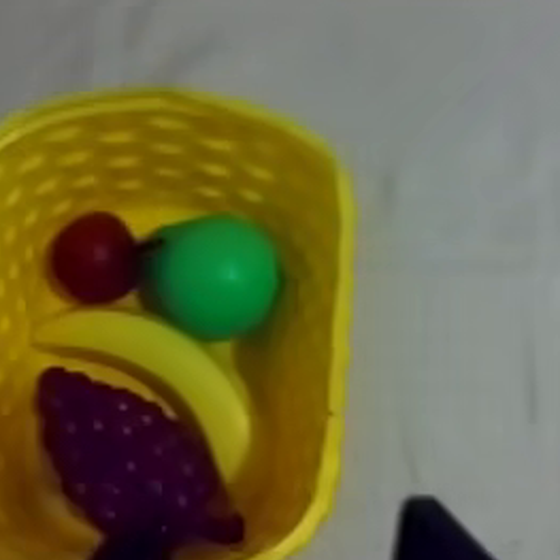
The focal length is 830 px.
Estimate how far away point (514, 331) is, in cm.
46.9
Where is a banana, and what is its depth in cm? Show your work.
Location: (126, 337)
Endpoints: (73, 311), (250, 440)
Size in the image = √((250 − 73)² + (440 − 311)²) = 219 px
Actual size ≈ 11.8 cm
Depth = focal length × actual size / size in the image = 830 × 11.8 / 219 = 44.7 cm
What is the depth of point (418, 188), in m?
0.50
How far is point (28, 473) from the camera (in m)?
0.40
